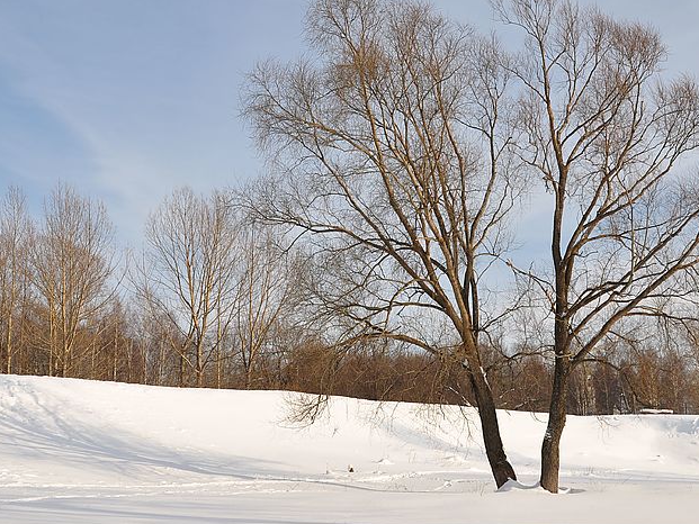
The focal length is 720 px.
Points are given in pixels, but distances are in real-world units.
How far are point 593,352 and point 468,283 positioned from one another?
276 centimetres

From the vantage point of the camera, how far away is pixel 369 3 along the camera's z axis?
13.8m

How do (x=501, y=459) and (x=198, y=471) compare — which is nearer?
(x=501, y=459)

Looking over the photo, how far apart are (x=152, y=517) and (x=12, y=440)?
12.8 metres

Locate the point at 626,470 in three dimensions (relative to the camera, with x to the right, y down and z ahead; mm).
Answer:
(9117, 6879, 23574)

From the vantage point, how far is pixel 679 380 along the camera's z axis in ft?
42.1

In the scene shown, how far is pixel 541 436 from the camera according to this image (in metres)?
28.5

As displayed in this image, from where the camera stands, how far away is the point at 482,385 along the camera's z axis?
13.3 m

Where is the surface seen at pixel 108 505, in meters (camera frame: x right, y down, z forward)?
(-3.53, 3.58, 10.43)

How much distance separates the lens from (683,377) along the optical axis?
42.1 feet

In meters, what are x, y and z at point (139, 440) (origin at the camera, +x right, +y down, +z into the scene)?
(-6.44, 5.46, 21.85)

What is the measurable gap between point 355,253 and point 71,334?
894 inches

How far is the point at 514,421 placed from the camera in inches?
1150

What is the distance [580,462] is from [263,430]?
11.2 m

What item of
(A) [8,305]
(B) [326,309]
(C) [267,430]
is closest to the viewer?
(B) [326,309]

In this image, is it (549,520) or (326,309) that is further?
(326,309)

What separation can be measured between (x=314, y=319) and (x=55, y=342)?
22.7 m

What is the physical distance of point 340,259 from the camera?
13255mm

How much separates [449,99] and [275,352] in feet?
19.1

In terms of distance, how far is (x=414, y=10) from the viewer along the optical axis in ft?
45.4

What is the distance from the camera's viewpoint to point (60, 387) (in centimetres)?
2353

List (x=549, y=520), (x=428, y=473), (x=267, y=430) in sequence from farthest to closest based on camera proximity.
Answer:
1. (x=267, y=430)
2. (x=428, y=473)
3. (x=549, y=520)

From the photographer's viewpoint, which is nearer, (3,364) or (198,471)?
(198,471)
